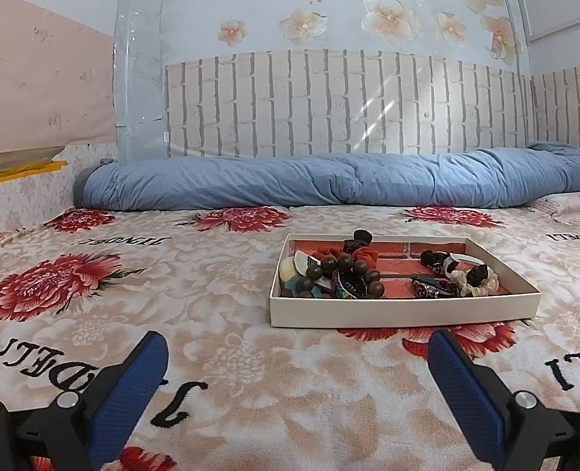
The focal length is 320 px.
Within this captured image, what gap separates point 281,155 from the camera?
1.364 metres

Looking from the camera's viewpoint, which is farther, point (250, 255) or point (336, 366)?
point (250, 255)

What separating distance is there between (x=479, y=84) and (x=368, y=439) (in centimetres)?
160.1

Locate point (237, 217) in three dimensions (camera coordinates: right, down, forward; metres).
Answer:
(-0.138, -0.049, 0.831)

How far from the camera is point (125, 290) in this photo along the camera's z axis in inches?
15.88

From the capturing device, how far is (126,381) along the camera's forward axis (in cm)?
7.6

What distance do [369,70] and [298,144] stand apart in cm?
47.4

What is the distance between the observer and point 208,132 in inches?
53.15

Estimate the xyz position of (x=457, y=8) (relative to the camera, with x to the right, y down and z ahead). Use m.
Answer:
(0.819, -1.137, 1.102)

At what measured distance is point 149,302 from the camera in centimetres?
37.3

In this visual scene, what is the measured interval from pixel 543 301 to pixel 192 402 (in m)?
0.448

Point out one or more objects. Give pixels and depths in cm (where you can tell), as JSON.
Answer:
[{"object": "brown bead bracelet", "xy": [342, 273]}, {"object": "floral blanket", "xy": [245, 431], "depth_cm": 18.8}, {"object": "rolled blue quilt", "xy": [337, 175], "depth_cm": 95.2}, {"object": "shallow white tray", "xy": [404, 311], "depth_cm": 30.5}]

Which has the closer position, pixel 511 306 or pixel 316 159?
pixel 511 306

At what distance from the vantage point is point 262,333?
0.314 meters

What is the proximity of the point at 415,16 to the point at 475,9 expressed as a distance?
0.371m

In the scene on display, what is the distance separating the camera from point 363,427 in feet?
0.627

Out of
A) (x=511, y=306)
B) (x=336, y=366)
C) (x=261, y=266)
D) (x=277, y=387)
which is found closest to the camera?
(x=277, y=387)

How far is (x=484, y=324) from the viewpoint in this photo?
307 mm
